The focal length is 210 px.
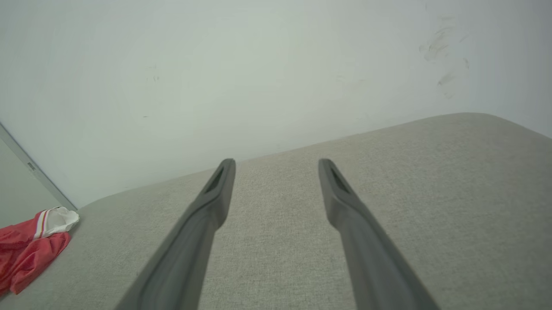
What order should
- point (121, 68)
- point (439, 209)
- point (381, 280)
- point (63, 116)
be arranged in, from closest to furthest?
point (381, 280) < point (439, 209) < point (121, 68) < point (63, 116)

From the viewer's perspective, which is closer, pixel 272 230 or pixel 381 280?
pixel 381 280

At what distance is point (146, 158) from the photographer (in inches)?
29.57

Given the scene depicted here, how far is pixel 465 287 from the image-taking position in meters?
0.168

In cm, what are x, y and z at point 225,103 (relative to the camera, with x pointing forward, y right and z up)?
(62.6, -14.6, 14.8)

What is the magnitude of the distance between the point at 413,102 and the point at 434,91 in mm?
57

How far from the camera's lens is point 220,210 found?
0.085m

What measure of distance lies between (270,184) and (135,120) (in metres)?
0.568

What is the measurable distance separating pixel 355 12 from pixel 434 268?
537 mm

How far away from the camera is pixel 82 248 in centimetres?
39.1

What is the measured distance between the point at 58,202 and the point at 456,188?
1323 mm

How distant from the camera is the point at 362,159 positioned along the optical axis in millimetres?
362

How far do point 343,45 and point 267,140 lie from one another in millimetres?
337

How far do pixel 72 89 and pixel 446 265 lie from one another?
988 mm

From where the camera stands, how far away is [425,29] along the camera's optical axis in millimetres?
491

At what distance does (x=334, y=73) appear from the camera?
1.837 ft

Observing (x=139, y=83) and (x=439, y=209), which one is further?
(x=139, y=83)

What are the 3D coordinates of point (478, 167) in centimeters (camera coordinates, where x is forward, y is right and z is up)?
(27.3, 27.7, -2.1)

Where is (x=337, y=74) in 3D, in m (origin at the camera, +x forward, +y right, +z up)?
(0.559, 0.167, 0.210)

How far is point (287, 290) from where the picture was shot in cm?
21.2

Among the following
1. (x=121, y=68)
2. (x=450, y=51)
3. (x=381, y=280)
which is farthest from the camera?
(x=121, y=68)

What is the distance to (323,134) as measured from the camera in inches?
25.39

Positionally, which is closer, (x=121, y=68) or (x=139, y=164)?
(x=121, y=68)
